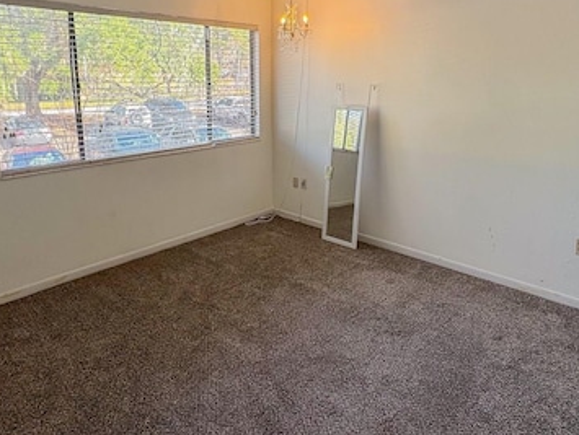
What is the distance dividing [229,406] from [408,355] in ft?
3.26

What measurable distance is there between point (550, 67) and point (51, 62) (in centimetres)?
329

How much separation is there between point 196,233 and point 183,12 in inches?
77.0

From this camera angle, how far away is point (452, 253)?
3.52m

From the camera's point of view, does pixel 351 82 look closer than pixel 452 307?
No

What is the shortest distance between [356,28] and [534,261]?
223 centimetres

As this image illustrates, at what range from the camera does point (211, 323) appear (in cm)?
282

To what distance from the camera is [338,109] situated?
152 inches

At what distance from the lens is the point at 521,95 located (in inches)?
113

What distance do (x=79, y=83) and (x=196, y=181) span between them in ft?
4.34

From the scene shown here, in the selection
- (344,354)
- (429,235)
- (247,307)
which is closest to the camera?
(344,354)

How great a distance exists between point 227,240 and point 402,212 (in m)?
1.57

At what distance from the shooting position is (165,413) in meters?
2.13

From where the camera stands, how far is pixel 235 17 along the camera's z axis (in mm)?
3846

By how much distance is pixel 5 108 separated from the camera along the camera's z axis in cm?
273

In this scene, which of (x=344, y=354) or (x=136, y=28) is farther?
(x=136, y=28)

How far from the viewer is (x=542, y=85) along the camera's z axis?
109 inches

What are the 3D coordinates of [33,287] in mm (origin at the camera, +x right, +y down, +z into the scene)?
(-1784, 462, 3141)

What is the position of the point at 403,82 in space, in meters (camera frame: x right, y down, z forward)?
(0.91, -1.10, 3.42)

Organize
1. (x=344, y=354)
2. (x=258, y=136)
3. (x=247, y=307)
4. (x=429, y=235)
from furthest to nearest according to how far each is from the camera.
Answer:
(x=258, y=136), (x=429, y=235), (x=247, y=307), (x=344, y=354)

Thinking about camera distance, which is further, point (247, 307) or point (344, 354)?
point (247, 307)

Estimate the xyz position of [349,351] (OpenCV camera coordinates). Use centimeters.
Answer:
(33, 71, 257)

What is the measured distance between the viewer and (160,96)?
354 cm
